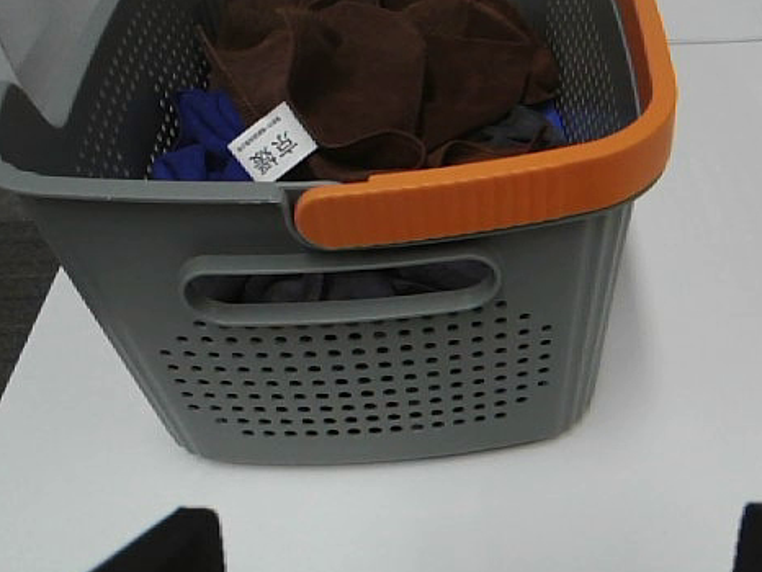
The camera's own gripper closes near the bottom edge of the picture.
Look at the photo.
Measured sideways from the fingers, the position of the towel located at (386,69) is 4.6 centimeters left.
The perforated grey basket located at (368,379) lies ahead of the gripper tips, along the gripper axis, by 23.0 centimeters.
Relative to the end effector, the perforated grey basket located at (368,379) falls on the left.
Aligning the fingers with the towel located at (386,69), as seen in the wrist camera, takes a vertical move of 5.9 centimeters up.
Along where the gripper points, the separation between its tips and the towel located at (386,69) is 38.5 centimeters.
